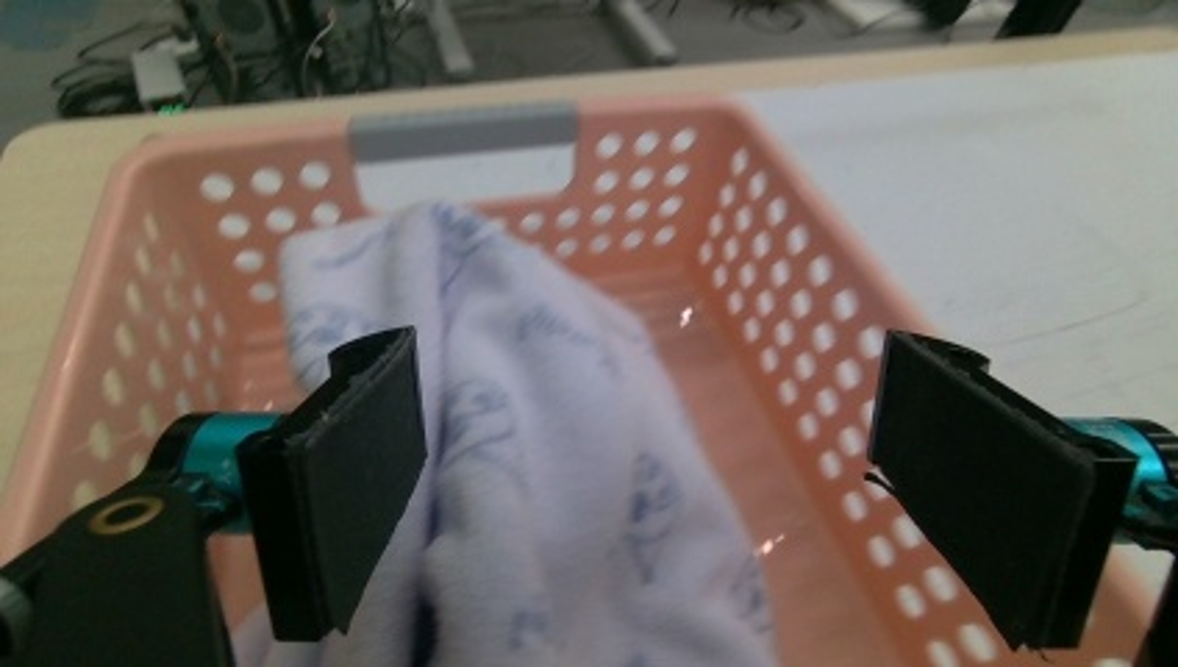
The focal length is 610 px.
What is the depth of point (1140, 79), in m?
0.477
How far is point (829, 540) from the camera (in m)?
0.208
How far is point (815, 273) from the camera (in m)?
0.198
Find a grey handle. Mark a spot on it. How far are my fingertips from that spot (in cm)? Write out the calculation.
Where the fingertips would meet: pixel (640, 373), depth ≈ 11.4 cm
Grey handle: pixel (462, 132), depth ≈ 21.1 cm
Ahead = object depth - fingertip depth = 21.1 - 11.4 = 9.7 cm
Right of the fingertips ≈ -5.4 cm
Down from the fingertips ≈ -7.8 cm
Straight-line distance = √(ahead² + right² + down²) = √(9.7² + (-5.4)² + (-7.8)²) = 13.6 cm
